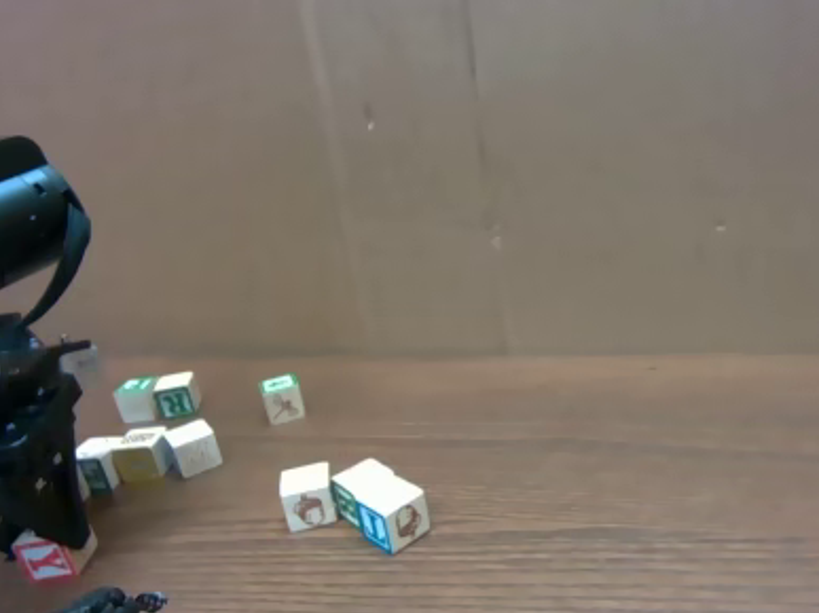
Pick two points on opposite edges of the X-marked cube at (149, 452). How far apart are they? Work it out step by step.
True size ≈ 4.1 cm
Edges: (113, 461), (170, 448)
Size in pixels = √((170 − 113)² + (461 − 448)²) = 58 px
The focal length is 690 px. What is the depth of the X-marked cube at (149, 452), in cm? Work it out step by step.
Depth = focal length × true size / size in pixels = 690 × 4.1 / 58 = 48.8 cm
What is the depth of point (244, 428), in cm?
57.8
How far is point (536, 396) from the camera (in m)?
0.571
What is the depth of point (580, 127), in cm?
55.6
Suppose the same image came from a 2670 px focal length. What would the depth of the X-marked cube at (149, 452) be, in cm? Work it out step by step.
Depth = focal length × true size / size in pixels = 2670 × 4.1 / 58 = 188.7 cm
